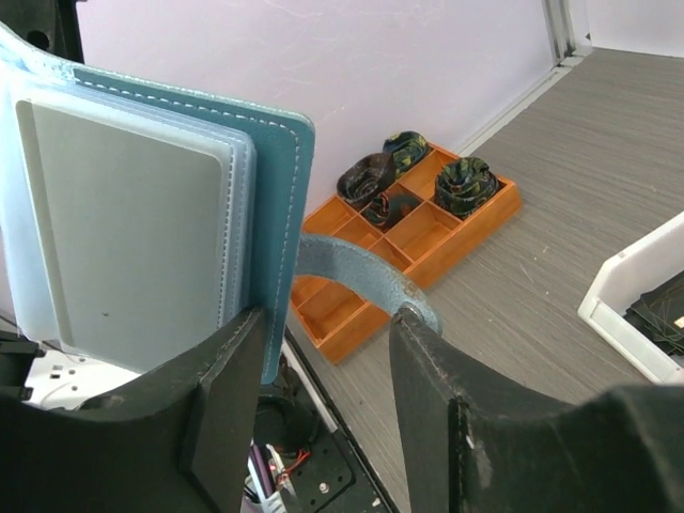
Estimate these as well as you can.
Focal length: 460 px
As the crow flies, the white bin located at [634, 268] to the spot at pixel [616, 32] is 0.521 meters.
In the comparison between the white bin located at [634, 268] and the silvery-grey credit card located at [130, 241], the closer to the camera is the silvery-grey credit card.
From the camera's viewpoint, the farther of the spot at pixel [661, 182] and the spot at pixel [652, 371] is the spot at pixel [661, 182].
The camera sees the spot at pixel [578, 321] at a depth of 0.508 meters.
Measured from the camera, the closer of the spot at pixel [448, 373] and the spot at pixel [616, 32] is the spot at pixel [448, 373].
